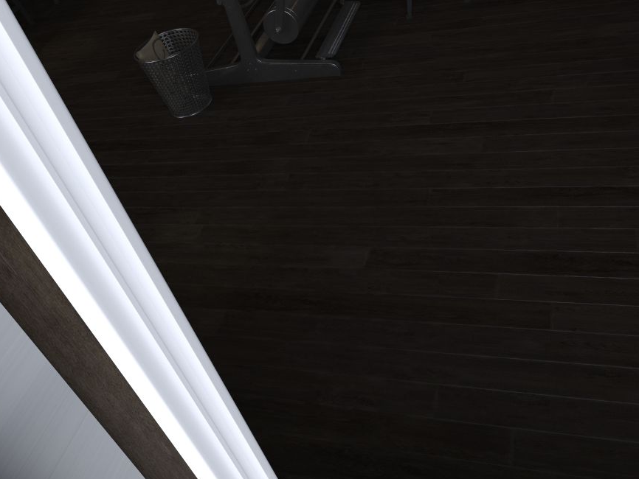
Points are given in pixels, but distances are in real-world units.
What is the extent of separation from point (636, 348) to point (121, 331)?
1890 millimetres

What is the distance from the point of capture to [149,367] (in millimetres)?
253

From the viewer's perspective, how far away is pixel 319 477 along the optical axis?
5.91ft

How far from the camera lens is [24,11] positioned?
5192mm

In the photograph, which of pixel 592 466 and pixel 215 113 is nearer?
pixel 592 466

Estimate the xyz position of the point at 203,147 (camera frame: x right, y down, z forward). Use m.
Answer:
(-0.57, -0.46, 3.20)

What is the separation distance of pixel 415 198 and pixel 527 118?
0.64 m

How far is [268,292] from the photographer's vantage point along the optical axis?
2.35m

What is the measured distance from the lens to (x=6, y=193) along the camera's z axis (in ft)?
0.63

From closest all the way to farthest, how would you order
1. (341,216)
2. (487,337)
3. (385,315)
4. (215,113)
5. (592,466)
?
(592,466)
(487,337)
(385,315)
(341,216)
(215,113)

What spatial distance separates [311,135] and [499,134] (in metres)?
0.85

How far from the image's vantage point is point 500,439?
1758 mm

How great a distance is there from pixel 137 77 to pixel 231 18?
0.96 metres

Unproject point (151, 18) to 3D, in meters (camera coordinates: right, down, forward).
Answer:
(-1.23, -1.62, 4.69)

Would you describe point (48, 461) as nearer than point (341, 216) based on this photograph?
Yes

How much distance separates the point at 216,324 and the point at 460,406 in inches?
35.1

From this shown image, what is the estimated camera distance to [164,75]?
3251 millimetres

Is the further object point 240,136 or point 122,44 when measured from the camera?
point 122,44

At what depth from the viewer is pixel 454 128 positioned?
9.18ft

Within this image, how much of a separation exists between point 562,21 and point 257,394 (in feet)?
7.94

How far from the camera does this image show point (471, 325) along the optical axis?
2038 millimetres

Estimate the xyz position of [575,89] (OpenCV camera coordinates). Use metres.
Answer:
(1.10, -0.64, 2.79)

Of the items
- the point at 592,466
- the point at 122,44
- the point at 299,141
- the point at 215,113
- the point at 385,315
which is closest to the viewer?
the point at 592,466
